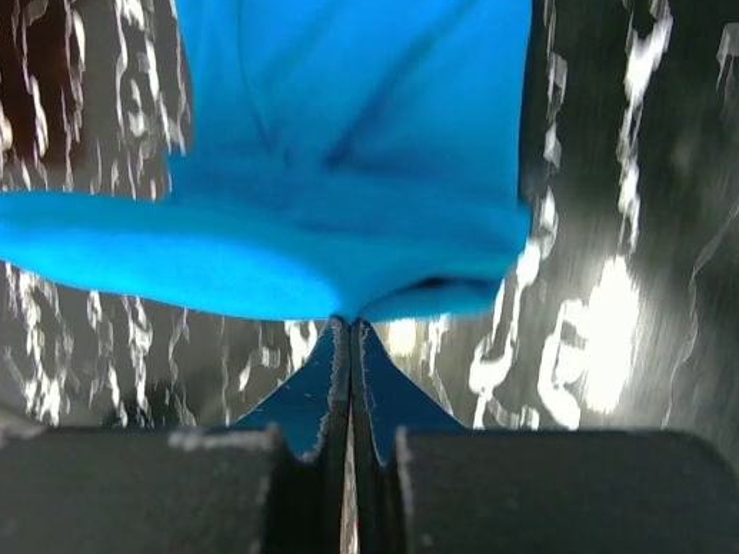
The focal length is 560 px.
viewer distance to the surface at x=310, y=67 (m): 0.312
camera range to the surface at x=596, y=260 (m): 0.289
sensor-to-surface at x=638, y=319 distance (m): 0.290
the surface at x=455, y=394 range from camera (m): 0.348
nearer to lens (the surface at x=428, y=380 / the surface at x=713, y=339): surface at x=713, y=339
camera-to-surface at x=336, y=339 distance (m): 0.131
